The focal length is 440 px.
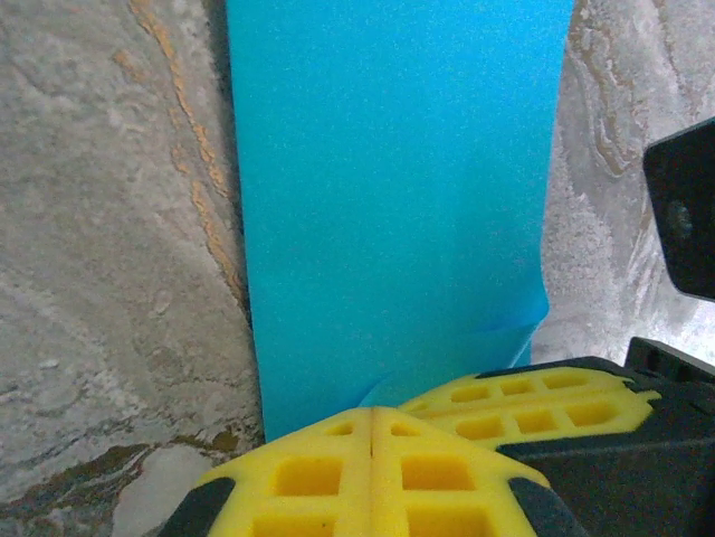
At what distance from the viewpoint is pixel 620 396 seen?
0.095 meters

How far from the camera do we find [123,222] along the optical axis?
65 millimetres

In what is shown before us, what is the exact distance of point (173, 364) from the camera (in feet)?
0.248

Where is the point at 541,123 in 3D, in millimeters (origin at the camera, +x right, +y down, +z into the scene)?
(49, -40, 121)

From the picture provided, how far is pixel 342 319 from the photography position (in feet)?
0.314

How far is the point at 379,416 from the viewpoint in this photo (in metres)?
0.084

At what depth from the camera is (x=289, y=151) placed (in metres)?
0.079

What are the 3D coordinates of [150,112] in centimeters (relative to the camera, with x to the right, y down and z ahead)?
(-3.1, -2.3, 6.4)

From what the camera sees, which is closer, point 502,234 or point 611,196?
point 502,234

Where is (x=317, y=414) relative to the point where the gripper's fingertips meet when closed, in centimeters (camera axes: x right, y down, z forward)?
(-1.1, -0.3, 0.5)

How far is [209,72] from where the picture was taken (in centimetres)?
6.8

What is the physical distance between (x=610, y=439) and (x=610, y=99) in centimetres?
11.4

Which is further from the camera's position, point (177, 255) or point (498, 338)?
point (498, 338)

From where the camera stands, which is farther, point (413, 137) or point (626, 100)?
point (626, 100)

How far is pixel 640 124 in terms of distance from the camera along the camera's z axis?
16.2cm

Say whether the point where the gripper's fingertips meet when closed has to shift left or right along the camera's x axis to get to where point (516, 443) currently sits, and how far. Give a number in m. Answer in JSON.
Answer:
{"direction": "right", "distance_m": 0.028}

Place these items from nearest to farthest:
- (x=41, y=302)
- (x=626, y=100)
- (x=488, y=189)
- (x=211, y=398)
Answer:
1. (x=41, y=302)
2. (x=211, y=398)
3. (x=488, y=189)
4. (x=626, y=100)

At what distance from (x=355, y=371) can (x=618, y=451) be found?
5.4cm

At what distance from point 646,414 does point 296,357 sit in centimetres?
7.1

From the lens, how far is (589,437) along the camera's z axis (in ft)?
0.266

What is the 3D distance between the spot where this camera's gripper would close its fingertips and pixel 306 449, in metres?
0.024

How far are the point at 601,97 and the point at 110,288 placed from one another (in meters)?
0.149

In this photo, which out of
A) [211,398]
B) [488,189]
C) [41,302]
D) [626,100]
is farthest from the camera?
[626,100]

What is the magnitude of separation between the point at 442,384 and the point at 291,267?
0.200ft

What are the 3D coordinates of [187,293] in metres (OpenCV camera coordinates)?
(-0.030, 0.004, 0.074)

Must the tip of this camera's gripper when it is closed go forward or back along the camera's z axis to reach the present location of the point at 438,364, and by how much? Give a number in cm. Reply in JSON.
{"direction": "forward", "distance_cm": 2.6}

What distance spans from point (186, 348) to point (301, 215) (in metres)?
0.032
